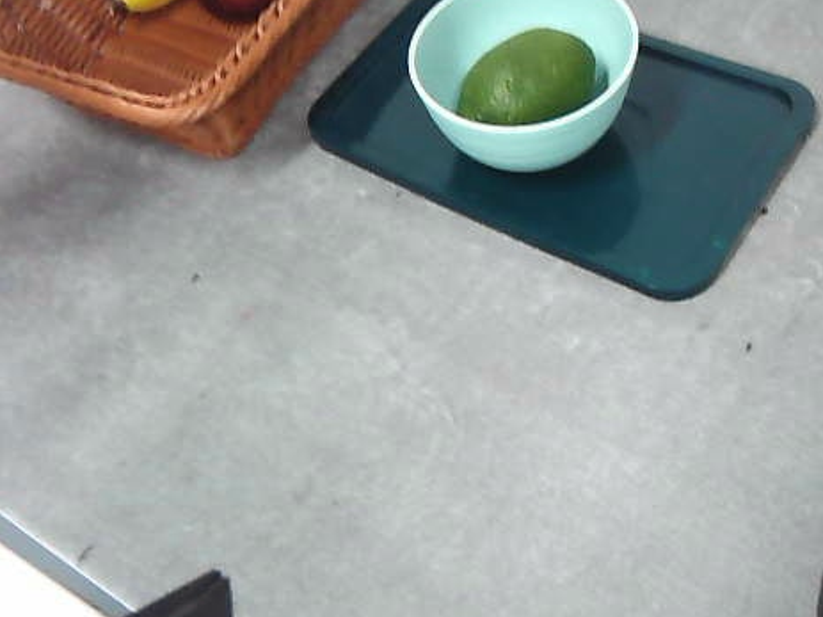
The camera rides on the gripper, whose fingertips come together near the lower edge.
the dark teal rectangular tray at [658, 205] fingertip range (centimetres)	34.7
the pale teal ceramic bowl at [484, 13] approach depth from the jaw tips (centimetres)	39.5
gripper line-up move for the pale teal ceramic bowl (centimetres; use signs: + is right and up)	[-2.2, 11.2]
